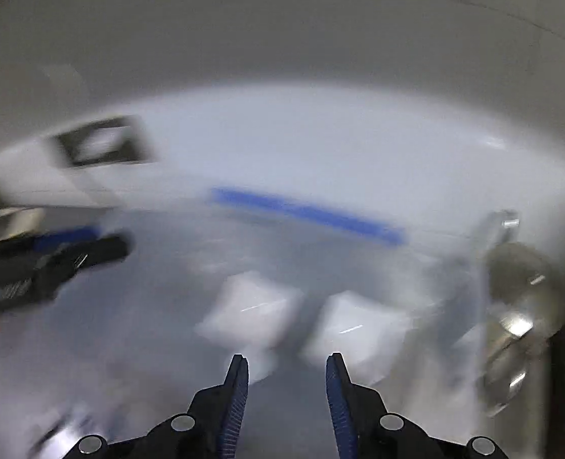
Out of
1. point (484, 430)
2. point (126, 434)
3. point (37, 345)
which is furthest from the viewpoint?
point (37, 345)

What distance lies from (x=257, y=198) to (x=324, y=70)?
23.0 cm

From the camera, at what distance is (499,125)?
0.825ft

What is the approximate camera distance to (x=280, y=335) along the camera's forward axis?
34.8 cm

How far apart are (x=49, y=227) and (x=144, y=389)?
52.2 centimetres

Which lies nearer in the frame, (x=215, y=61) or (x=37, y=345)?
(x=215, y=61)

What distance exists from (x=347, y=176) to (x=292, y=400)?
27.1 centimetres

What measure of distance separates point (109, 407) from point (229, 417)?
0.351 metres

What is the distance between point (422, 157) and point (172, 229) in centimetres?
38.6

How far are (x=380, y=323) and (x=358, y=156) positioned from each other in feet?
0.649

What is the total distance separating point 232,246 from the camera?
0.451 m

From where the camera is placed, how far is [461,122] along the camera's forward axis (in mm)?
271

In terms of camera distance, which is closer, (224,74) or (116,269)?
(224,74)

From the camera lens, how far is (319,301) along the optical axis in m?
0.372

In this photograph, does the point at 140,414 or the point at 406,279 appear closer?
the point at 140,414

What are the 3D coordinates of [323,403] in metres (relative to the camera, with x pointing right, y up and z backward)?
(0.045, -0.181, -0.288)

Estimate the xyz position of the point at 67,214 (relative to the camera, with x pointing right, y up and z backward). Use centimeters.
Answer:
(-50.1, 5.9, -60.7)

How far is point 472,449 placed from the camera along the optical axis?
5.1 centimetres

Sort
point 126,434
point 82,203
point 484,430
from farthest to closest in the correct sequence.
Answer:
point 82,203, point 126,434, point 484,430

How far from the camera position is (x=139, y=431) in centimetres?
28.1

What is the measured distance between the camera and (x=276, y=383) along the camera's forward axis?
309mm

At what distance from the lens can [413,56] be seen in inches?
9.57

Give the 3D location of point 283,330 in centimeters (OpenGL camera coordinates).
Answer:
(0.1, -11.8, -35.2)
